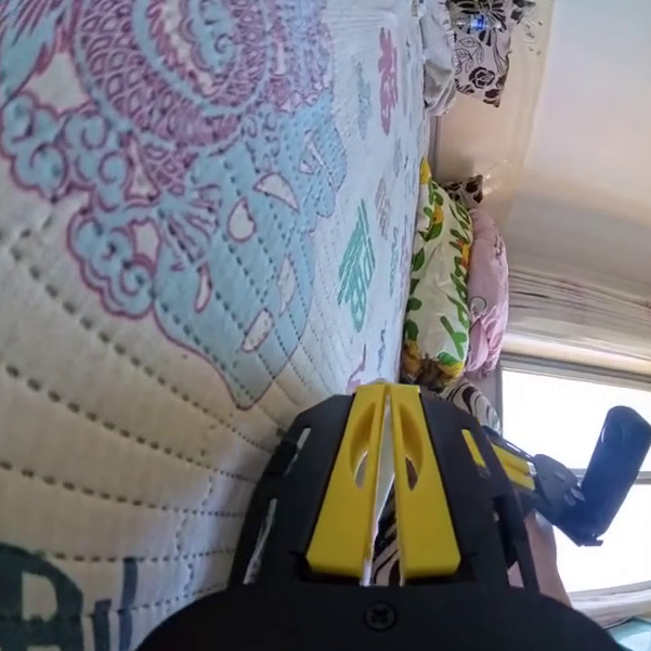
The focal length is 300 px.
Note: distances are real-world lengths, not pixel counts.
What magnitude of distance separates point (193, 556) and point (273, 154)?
0.167 meters

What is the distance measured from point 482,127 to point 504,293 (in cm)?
121.3

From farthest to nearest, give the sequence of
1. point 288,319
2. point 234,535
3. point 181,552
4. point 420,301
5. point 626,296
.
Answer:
point 626,296 > point 420,301 > point 288,319 > point 234,535 > point 181,552

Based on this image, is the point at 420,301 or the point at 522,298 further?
the point at 522,298

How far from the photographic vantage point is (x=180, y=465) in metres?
0.089

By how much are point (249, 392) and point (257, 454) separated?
34mm

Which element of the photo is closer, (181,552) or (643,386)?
(181,552)

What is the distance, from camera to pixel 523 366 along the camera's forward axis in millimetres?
1900

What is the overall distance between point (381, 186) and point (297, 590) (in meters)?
0.441

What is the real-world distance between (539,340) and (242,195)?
2.296 m

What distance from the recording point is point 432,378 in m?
1.447

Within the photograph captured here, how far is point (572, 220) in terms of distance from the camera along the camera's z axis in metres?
1.937

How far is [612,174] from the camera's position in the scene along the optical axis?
1526 mm

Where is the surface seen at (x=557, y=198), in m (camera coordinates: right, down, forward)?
(1.785, -1.128, 1.908)

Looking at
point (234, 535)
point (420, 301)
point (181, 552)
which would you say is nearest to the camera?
point (181, 552)

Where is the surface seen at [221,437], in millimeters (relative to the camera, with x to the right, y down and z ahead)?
(-42, 42, 112)

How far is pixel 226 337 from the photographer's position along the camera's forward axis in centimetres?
11.4

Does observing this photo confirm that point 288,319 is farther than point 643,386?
No

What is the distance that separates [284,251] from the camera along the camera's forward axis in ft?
0.503

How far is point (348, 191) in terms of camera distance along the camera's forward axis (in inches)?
10.12

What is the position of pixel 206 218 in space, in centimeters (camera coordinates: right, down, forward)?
(-4.0, -3.6, 9.6)

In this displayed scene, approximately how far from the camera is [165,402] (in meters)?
0.085

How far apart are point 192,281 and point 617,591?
255.9 cm
